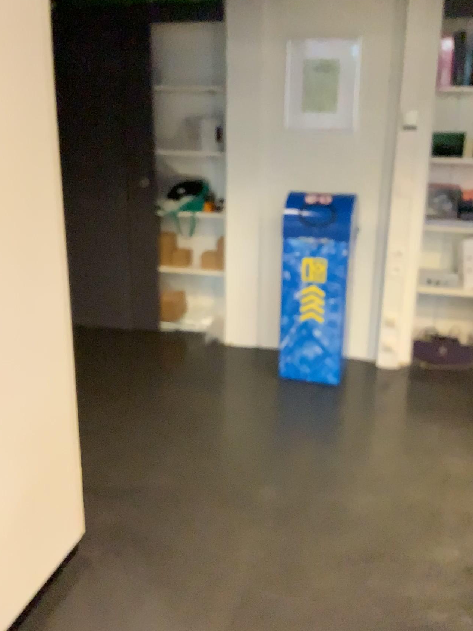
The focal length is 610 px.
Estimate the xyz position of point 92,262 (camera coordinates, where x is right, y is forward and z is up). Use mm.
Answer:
(-1011, 4291, 369)

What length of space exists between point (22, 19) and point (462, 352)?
10.7 feet

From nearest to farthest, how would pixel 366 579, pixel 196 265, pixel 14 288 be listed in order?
pixel 14 288 < pixel 366 579 < pixel 196 265

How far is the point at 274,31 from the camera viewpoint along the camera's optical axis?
3.47m

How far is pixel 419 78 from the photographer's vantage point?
3377 millimetres

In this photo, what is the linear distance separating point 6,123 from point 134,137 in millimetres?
2525

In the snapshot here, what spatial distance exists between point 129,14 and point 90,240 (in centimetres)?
148

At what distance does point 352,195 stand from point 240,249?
831mm

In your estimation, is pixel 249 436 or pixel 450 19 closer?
pixel 249 436

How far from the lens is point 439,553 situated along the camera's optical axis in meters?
2.15

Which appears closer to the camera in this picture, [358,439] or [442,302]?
[358,439]

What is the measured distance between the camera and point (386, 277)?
11.9ft

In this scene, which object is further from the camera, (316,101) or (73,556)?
(316,101)

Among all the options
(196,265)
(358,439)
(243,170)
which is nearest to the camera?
(358,439)

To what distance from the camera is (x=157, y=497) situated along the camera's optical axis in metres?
2.45

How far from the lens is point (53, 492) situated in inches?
75.8

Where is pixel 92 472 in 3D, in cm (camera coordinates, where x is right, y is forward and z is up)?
(-61, 260, -66)

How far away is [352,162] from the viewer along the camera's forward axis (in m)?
3.56

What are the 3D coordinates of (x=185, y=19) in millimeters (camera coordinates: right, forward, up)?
(-320, 3732, 1836)

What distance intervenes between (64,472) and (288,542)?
2.72 ft

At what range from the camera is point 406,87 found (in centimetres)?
335

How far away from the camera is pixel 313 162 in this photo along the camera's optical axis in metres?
3.63

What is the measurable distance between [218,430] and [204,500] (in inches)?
22.9
